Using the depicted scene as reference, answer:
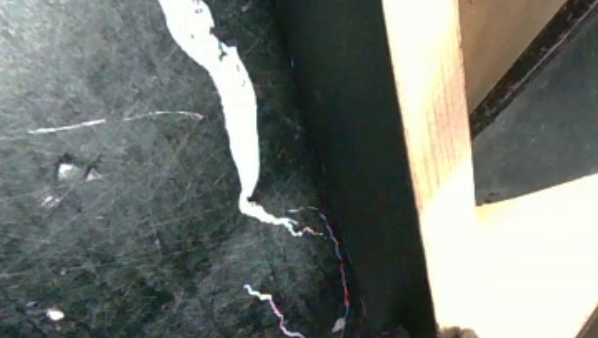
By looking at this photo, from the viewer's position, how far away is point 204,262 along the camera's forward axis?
11.1 cm

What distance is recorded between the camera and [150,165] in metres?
0.099

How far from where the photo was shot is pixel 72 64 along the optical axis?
0.284 feet

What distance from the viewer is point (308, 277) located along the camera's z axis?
0.132 metres

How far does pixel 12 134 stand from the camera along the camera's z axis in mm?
84

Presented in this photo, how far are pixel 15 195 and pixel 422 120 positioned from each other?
5.2 cm

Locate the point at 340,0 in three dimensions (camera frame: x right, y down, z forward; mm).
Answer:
(6, -21, 94)

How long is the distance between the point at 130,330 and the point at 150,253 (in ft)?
0.038

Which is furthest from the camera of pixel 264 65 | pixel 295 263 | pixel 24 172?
pixel 295 263

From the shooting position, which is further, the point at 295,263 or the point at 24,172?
the point at 295,263

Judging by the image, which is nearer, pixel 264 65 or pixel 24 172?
pixel 24 172

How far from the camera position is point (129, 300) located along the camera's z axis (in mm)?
103

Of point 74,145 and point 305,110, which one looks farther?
point 305,110

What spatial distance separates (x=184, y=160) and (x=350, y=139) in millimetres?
25

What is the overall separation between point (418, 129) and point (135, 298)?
0.151 ft

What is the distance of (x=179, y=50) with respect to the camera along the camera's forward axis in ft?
0.315

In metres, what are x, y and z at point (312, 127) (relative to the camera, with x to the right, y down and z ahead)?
(0.003, -0.006, 0.117)

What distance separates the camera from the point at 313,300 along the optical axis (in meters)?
0.135

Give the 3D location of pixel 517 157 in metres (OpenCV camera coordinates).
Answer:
(0.040, -0.002, 0.131)

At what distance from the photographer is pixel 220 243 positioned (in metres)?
0.112

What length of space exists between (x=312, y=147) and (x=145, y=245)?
3.3 cm

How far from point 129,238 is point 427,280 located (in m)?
0.050

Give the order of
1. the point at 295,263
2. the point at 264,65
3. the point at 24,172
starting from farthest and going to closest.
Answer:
the point at 295,263 > the point at 264,65 > the point at 24,172
